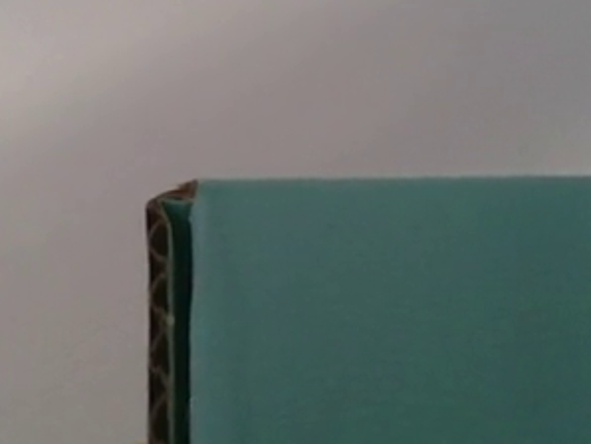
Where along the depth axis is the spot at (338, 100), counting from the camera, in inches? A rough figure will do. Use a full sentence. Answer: Along the camera's viewing axis, the spot at (338, 100) is 8 in out.
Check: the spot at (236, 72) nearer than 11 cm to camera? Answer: No
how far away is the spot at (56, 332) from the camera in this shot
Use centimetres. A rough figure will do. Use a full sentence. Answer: The spot at (56, 332) has a depth from the camera of 16 cm.
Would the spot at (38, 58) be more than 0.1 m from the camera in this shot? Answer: Yes
